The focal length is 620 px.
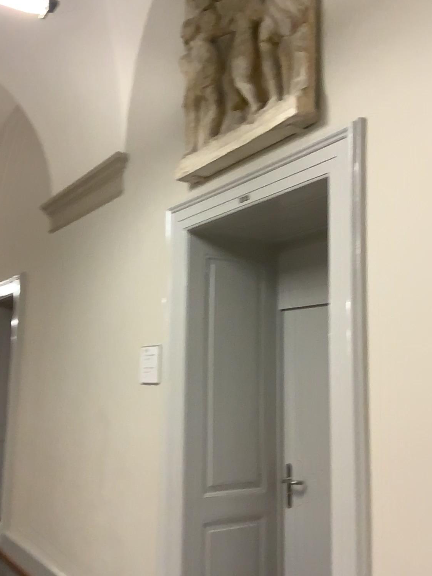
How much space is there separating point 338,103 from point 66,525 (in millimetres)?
3382

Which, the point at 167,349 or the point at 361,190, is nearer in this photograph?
the point at 361,190

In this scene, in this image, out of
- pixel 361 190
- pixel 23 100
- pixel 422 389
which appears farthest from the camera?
pixel 23 100

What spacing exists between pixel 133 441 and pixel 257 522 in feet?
2.71

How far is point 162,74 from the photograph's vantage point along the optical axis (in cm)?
378

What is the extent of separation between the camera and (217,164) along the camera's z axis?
3024mm

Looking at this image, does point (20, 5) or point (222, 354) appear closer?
point (20, 5)

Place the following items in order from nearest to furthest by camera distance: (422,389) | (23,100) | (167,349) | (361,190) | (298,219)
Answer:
(422,389)
(361,190)
(298,219)
(167,349)
(23,100)

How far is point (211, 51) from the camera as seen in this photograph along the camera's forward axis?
122 inches

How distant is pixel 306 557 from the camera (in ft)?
10.7

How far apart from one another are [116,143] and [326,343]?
6.47 feet

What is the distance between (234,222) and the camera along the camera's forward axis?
3.10 m

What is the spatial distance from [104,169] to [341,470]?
8.69 feet

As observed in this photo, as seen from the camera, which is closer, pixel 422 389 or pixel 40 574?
pixel 422 389

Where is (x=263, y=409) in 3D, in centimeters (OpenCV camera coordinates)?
(26, 67, 342)

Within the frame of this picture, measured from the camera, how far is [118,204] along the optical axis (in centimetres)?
404

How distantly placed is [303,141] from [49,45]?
2.75 meters

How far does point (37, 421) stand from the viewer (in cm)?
442

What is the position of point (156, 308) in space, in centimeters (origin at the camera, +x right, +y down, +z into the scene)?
(-33, 12, 344)

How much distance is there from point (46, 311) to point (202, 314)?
6.03ft

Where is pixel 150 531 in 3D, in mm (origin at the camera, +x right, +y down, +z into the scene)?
(-353, 1312, 3305)

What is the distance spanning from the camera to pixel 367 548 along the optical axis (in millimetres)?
2068

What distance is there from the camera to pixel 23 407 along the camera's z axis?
14.7 ft
